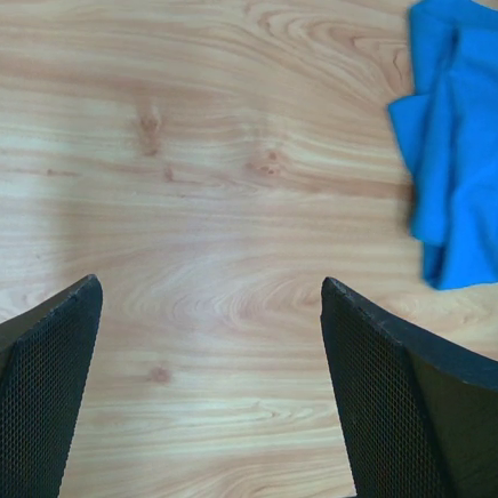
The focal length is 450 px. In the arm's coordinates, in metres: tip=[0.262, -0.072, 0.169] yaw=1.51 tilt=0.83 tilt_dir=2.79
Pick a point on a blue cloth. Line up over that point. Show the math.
Blue cloth: pixel (483, 129)
Spot straight below the gripper: (139, 239)
Offset right in the picture ≈ 0.267 m
Offset up in the picture ≈ 0.083 m
Picture right, in the arm's axes = (cos(yaw), sin(yaw)) = (cos(1.51), sin(1.51)) = (0.061, 0.998)
Picture up, in the arm's axes = (-sin(yaw), cos(yaw)) = (-0.998, 0.061)
Move = offset right × picture right + offset up × picture up = 0.267 × (0.061, 0.998) + 0.083 × (-0.998, 0.061) = (-0.067, 0.272) m
Goal = tip + move = (0.262, -0.072) + (-0.067, 0.272) = (0.195, 0.200) m
Length of the move = √((-0.067)² + 0.272²) = 0.280 m
Lined up before moving (within 0.02 m)? 0.280 ≥ 0.02, so no
